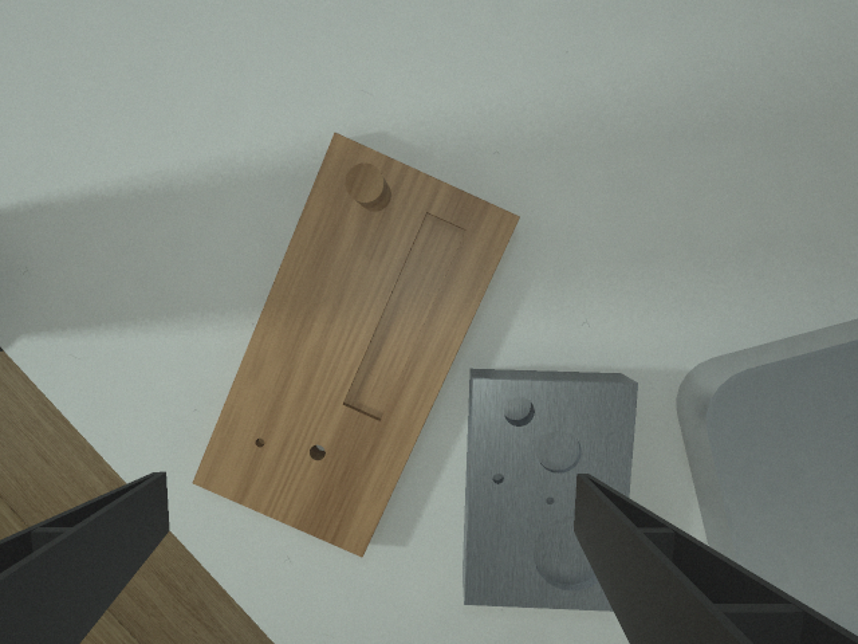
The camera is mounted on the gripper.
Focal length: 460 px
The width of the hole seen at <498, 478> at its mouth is 0.006 meters.
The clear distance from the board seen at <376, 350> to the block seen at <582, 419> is 0.012 meters.
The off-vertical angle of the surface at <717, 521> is 0 deg.
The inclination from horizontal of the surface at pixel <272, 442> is 0 deg.
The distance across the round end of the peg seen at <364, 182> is 0.017 meters.
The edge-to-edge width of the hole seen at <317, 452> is 0.009 meters.
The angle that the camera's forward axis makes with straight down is 6 deg.
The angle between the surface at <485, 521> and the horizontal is 0 deg.
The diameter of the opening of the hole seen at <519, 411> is 0.016 meters.
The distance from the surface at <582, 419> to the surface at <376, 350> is 0.115 meters.
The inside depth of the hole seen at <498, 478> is 0.004 meters.
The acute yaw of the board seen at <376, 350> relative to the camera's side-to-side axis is 66 deg.
